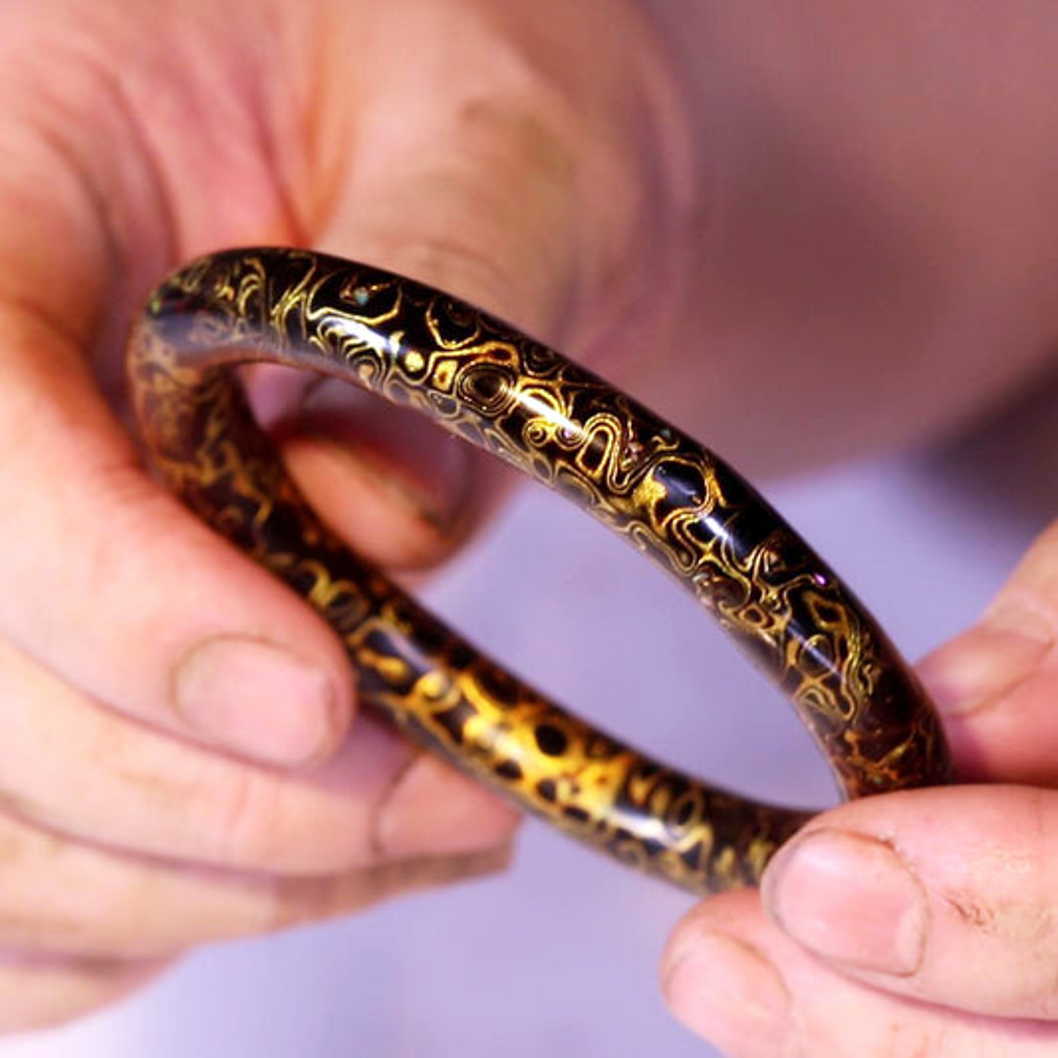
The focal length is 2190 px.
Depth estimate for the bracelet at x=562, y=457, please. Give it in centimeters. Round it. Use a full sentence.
Looking through the camera, the bracelet at x=562, y=457 is about 16 centimeters away.
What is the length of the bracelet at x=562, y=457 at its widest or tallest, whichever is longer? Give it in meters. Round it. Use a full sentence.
Based on the photo, the length of the bracelet at x=562, y=457 is estimated at 0.07 meters.
